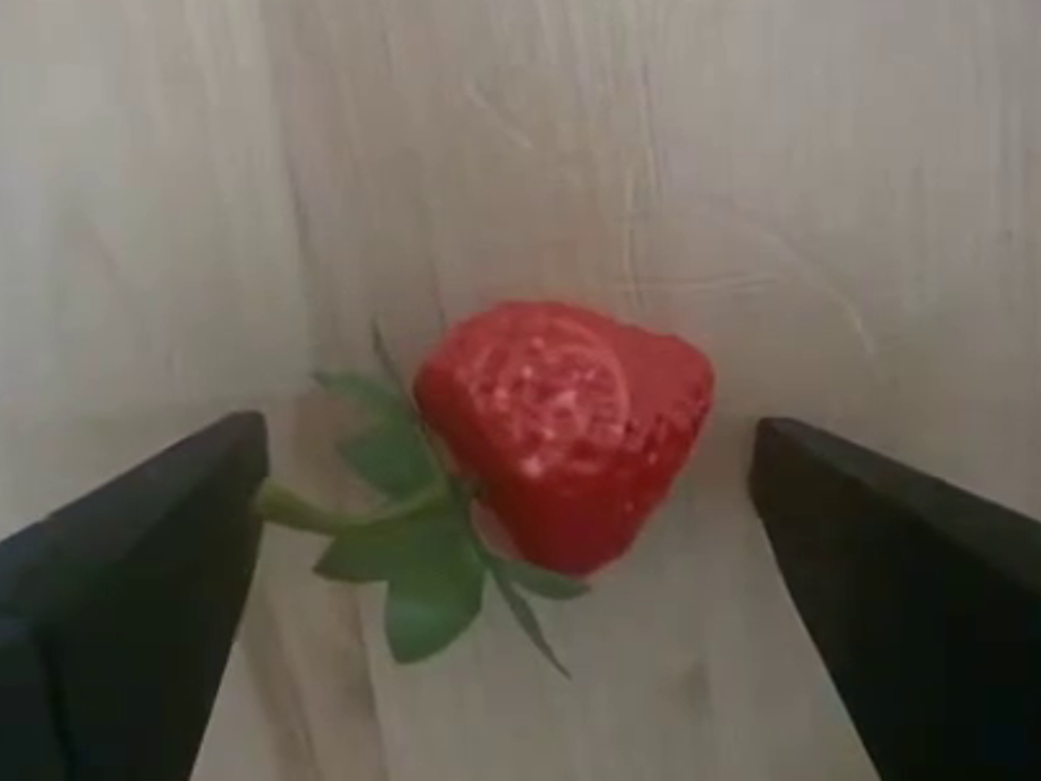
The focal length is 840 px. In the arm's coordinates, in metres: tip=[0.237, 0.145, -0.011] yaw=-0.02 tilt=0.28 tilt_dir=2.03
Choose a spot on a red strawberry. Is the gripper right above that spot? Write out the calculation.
Red strawberry: at (560, 431)
Where the gripper would land: (528, 462)
Offset right in the picture ≈ 0.004 m
Offset up in the picture ≈ 0.008 m
Picture right, in the arm's axes = (cos(yaw), sin(yaw)) = (cos(-0.02), sin(-0.02)) = (1.000, -0.020)
Picture up, in the arm's axes = (-sin(yaw), cos(yaw)) = (0.020, 1.000)
Move = offset right × picture right + offset up × picture up = 0.004 × (1.000, -0.020) + 0.008 × (0.020, 1.000) = (0.004, 0.008) m
New position = tip + move = (0.237, 0.145) + (0.004, 0.008) = (0.241, 0.153) m
Length of the move = √(0.004² + 0.008²) = 0.009 m
Lined up (within 0.02 m)? 0.009 < 0.02, so yes
